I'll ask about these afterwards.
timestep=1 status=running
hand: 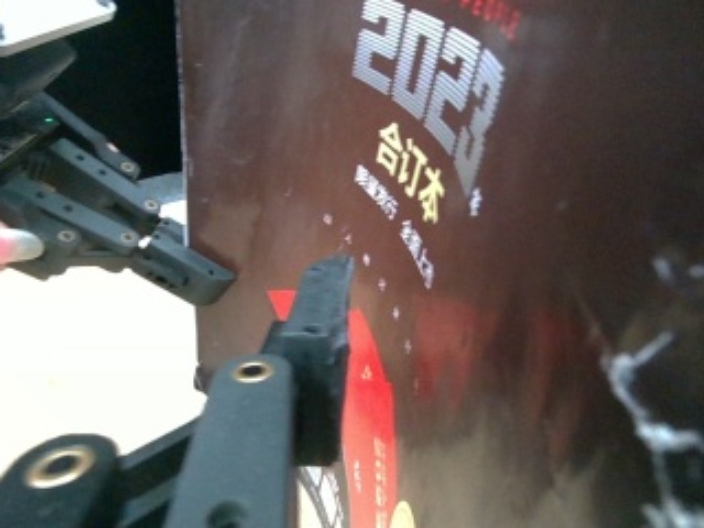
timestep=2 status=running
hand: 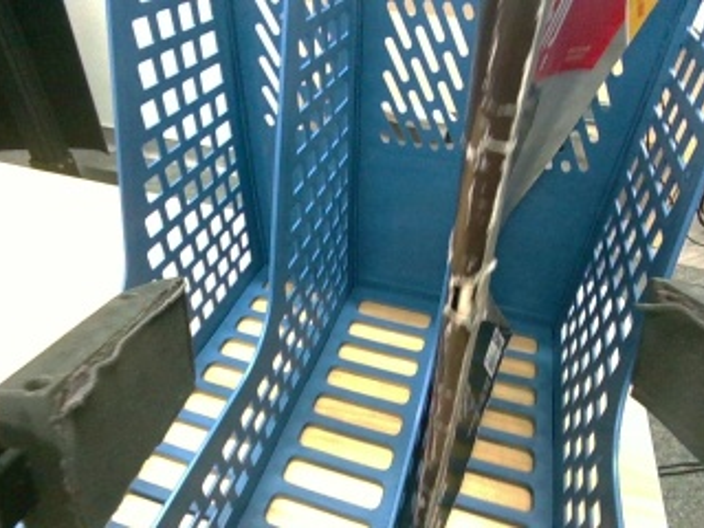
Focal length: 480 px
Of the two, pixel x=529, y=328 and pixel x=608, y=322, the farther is pixel x=529, y=328.
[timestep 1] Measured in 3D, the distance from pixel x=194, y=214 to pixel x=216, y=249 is 1.9 cm.
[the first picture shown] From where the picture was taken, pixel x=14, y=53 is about 16.3 cm away.
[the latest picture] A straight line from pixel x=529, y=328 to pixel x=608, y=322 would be 12.6 cm long.
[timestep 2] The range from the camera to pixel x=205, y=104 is 29.6 cm.
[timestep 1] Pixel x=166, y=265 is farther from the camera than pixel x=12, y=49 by 5.1 cm.
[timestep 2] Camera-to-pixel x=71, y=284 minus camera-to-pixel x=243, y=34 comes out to 11.2 cm.
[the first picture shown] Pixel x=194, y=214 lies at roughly 21.6 cm from the camera.
